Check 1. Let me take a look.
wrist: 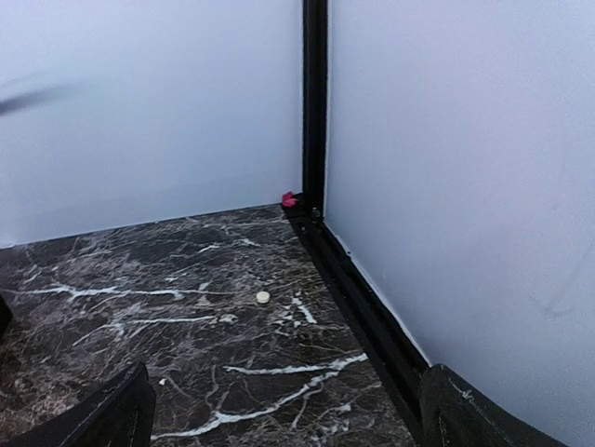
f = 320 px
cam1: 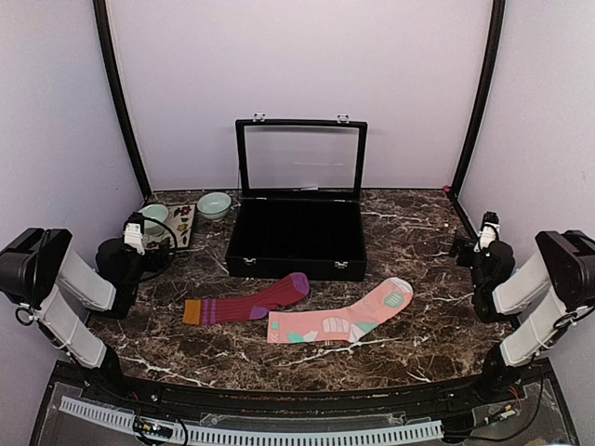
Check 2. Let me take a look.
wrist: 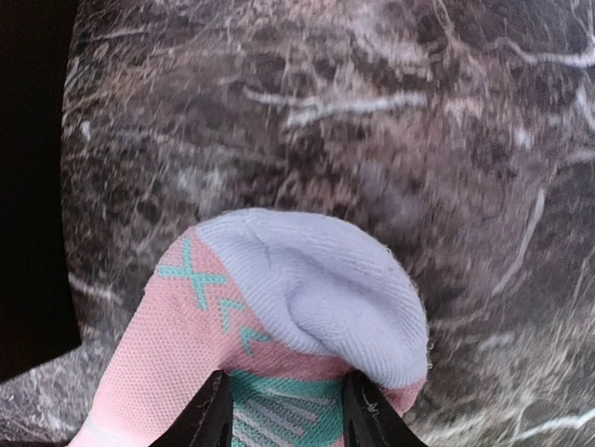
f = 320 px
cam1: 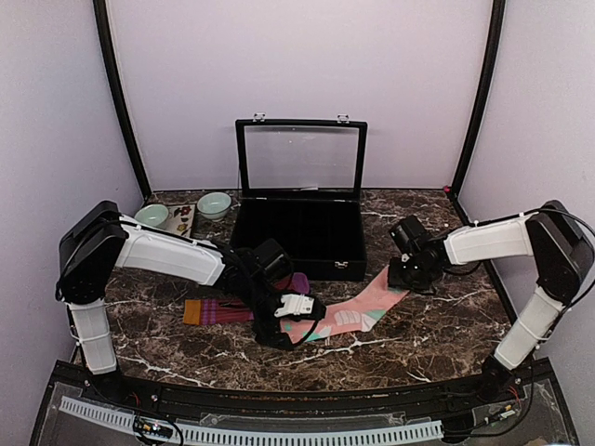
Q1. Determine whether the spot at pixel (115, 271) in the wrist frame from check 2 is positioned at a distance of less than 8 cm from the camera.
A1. No.

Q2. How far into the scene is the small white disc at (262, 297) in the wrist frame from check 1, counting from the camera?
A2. 30.8 cm.

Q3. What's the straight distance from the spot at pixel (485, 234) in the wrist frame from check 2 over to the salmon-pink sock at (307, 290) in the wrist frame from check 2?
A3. 6.2 cm.

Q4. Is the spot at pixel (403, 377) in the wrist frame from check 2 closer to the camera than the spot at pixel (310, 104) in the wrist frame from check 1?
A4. Yes.

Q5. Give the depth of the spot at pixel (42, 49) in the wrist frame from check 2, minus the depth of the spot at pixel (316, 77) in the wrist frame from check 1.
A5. -33.4 cm.

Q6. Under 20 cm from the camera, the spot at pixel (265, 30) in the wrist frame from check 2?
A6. Yes.

